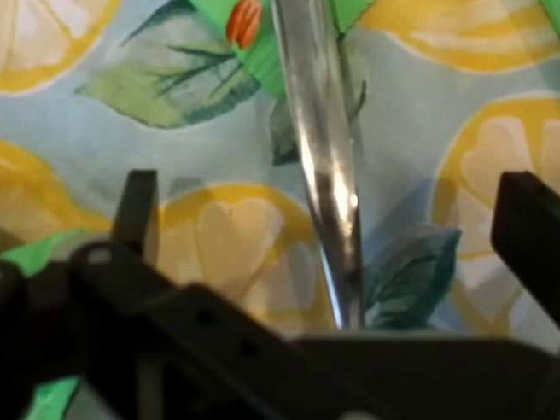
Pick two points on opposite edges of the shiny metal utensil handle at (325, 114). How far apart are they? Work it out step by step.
Real span ≈ 1.5 cm
Opposite edges: (292, 120), (346, 111)
Span in the image = sqrt((346 - 292)^2 + (120 - 111)^2) = 55 px
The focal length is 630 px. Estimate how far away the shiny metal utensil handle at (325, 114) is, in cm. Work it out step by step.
Distance = focal length * real span / span in the image = 630 * 1.5 / 55 = 17.2 cm
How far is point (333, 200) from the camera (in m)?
0.163
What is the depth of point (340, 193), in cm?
16.3
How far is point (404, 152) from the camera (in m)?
0.179
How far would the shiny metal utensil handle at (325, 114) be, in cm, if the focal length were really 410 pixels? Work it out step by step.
Distance = focal length * real span / span in the image = 410 * 1.5 / 55 = 11.2 cm
